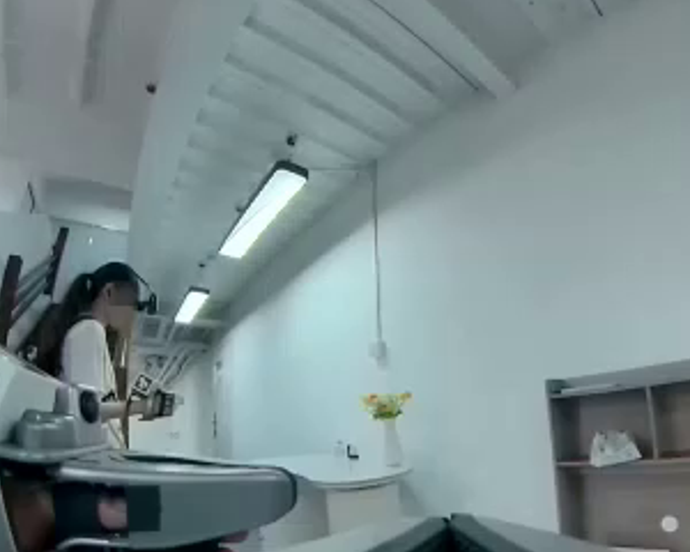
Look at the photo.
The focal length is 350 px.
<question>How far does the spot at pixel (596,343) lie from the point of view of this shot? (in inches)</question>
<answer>34.9 in</answer>
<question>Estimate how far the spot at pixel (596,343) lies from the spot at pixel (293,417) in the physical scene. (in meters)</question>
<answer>2.297 m</answer>
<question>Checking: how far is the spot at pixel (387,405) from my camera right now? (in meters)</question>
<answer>1.341 m</answer>
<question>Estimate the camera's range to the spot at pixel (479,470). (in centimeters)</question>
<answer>113.9 cm</answer>
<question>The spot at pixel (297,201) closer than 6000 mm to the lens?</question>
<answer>yes</answer>
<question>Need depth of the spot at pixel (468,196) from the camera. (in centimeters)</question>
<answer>155.8 cm</answer>
